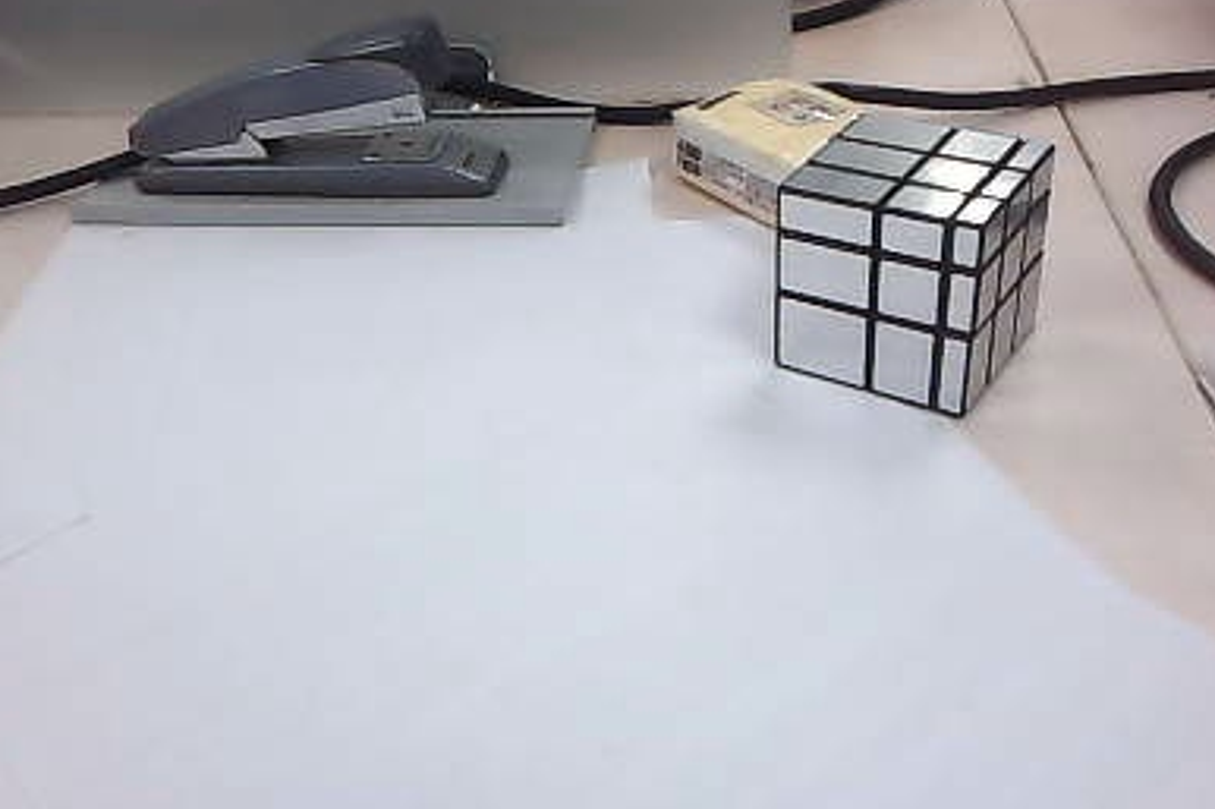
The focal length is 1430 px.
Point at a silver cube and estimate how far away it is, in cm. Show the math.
Location: (911, 256)
Endpoints: (882, 394), (925, 123)
Size in pixels = √((925 - 882)² + (394 - 123)²) = 274 px
Physical size ≈ 7.7 cm
Depth = focal length × physical size / size in pixels = 1430 × 7.7 / 274 = 40.2 cm
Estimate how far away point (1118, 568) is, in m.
0.330
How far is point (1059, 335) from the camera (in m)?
0.416
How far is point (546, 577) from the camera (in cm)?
33.9
